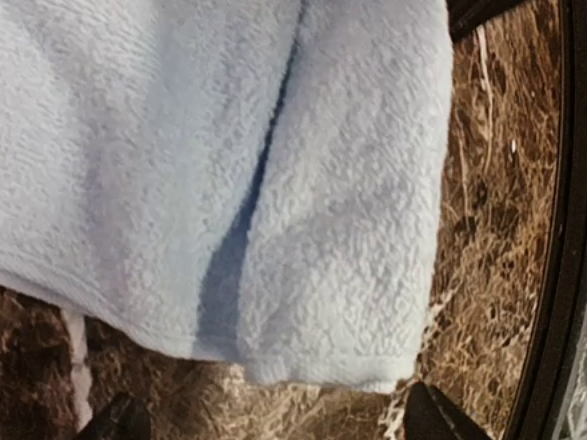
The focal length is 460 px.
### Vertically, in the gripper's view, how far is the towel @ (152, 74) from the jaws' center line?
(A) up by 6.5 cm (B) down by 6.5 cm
A

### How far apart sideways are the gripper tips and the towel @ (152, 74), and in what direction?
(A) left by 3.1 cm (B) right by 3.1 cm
A

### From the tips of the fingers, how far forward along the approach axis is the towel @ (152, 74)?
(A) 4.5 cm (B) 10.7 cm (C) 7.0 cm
A

